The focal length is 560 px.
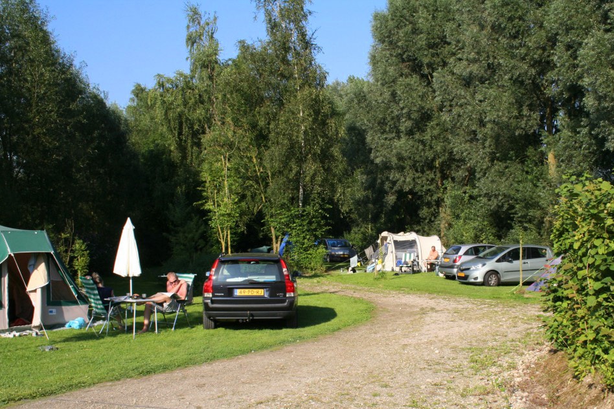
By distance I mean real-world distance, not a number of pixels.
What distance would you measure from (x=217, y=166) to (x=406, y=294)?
15631mm

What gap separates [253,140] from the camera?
2914cm

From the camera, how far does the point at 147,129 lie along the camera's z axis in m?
43.5

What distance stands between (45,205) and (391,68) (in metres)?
20.8

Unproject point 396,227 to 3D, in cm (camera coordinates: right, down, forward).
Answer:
(655, 169, 4128)

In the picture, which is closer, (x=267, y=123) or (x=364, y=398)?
(x=364, y=398)

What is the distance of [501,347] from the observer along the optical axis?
8445mm

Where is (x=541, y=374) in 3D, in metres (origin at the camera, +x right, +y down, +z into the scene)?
(2.65, 1.92, 6.34)

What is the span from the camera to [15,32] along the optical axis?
2066 cm

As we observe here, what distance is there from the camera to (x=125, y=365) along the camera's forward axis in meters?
7.79

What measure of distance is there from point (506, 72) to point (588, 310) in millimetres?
20719

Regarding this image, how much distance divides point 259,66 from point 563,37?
13932 millimetres

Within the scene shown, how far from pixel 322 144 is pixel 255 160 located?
13.7ft

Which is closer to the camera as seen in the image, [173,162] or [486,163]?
[486,163]

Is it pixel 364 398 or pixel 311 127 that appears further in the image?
pixel 311 127

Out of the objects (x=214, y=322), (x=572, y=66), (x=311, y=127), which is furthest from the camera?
(x=311, y=127)

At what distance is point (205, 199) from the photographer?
32531 mm

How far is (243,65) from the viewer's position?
28234 millimetres

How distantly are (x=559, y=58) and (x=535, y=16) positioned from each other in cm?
275

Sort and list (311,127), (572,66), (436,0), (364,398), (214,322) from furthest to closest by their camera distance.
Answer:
(436,0), (311,127), (572,66), (214,322), (364,398)

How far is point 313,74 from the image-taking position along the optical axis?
27812 millimetres

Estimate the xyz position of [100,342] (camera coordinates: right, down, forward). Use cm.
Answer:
(-363, 241, 984)

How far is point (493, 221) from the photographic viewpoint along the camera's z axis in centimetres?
2870
